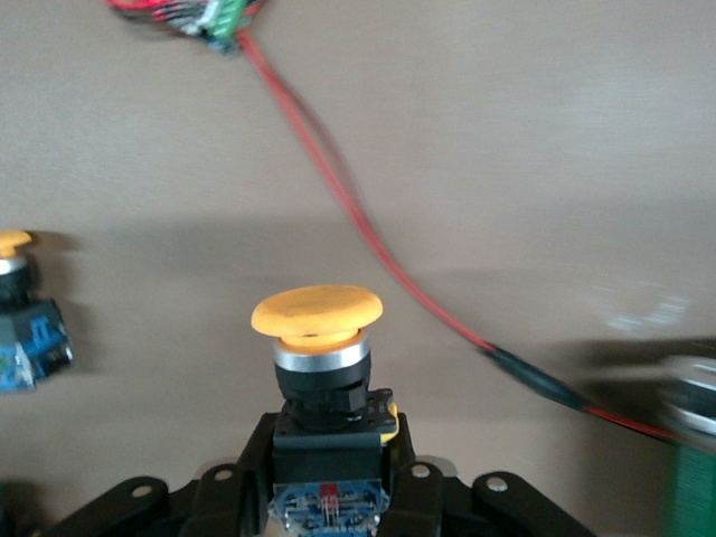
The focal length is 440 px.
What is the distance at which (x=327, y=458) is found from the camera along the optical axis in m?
0.127

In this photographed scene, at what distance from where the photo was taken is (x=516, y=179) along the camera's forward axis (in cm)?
20.4

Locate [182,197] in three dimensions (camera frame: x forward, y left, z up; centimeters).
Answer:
(21.7, 9.0, 3.8)

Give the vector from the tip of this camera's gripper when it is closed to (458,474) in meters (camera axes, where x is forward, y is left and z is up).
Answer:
(0.070, -0.063, -0.047)

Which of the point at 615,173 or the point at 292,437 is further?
the point at 615,173

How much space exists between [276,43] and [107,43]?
0.267ft

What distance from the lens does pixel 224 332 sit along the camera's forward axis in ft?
0.759

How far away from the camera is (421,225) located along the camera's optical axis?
0.694 ft

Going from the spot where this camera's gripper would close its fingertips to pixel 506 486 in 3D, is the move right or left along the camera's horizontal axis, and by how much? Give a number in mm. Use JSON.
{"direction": "right", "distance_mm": 46}

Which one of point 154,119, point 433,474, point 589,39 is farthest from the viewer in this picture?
point 154,119

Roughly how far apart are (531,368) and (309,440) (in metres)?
0.138

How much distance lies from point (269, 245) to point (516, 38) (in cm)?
14.9

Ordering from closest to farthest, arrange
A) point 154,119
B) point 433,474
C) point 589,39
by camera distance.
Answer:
point 433,474, point 589,39, point 154,119

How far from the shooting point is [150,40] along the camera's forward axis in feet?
0.662

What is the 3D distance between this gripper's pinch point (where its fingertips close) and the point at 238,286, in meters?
0.098

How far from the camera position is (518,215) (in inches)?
8.16

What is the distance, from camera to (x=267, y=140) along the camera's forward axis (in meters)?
0.208

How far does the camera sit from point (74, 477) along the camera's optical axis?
0.258m

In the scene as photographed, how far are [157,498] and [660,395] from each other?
0.233 metres

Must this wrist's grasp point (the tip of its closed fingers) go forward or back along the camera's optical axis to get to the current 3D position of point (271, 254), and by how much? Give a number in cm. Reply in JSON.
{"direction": "forward", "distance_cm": 5.6}

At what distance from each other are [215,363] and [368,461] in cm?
13.5

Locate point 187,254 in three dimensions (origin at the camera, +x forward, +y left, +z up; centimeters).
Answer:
(22.4, 9.0, 1.0)

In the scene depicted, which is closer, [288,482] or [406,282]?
[288,482]

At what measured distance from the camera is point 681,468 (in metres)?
0.163

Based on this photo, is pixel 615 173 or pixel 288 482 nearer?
pixel 288 482

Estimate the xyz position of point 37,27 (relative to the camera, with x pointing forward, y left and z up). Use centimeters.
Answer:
(20.4, 15.3, 11.6)

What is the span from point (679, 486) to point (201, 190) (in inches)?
9.50
